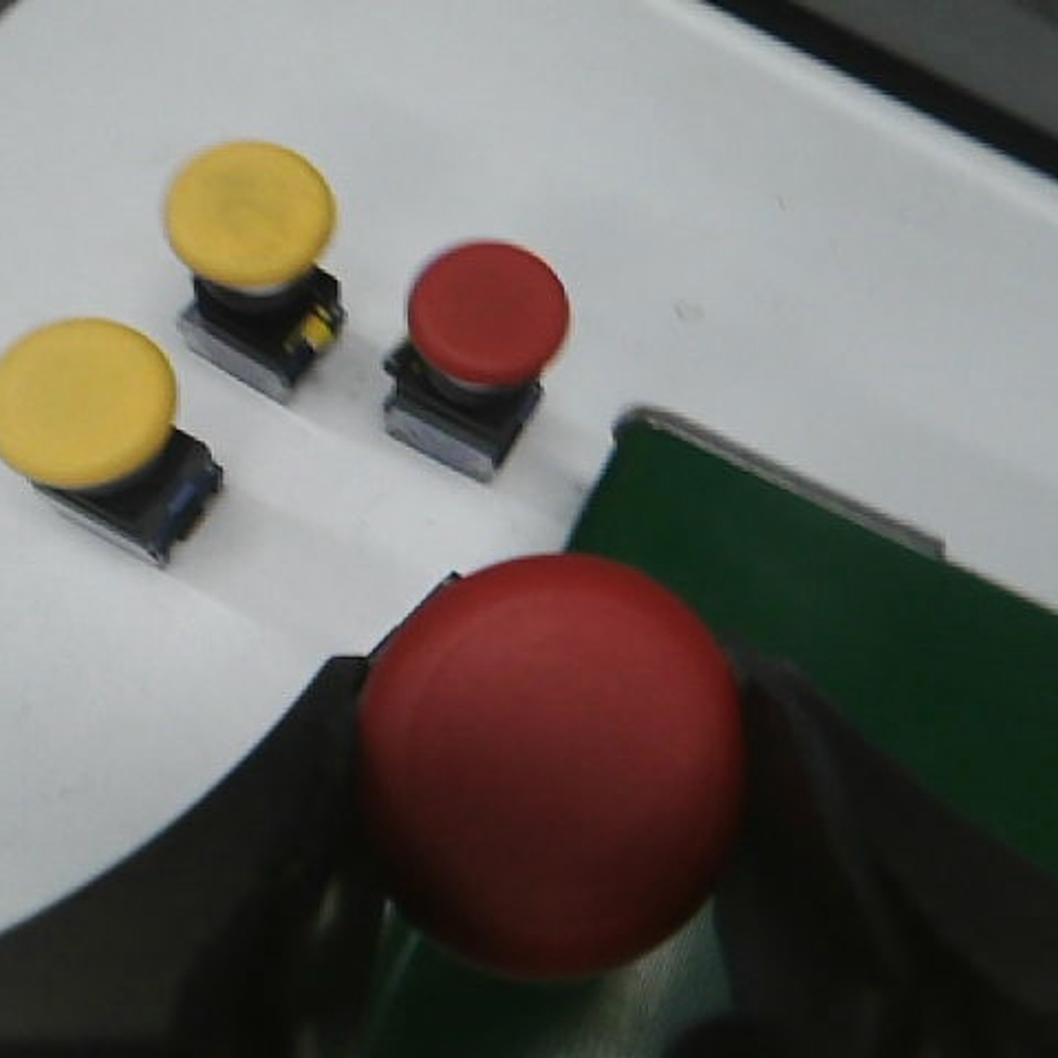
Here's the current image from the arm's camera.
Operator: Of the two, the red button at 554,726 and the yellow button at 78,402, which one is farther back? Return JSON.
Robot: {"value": "yellow button"}
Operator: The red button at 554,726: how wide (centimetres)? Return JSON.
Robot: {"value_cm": 3.7}
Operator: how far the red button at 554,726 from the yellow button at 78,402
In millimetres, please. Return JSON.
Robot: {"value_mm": 162}
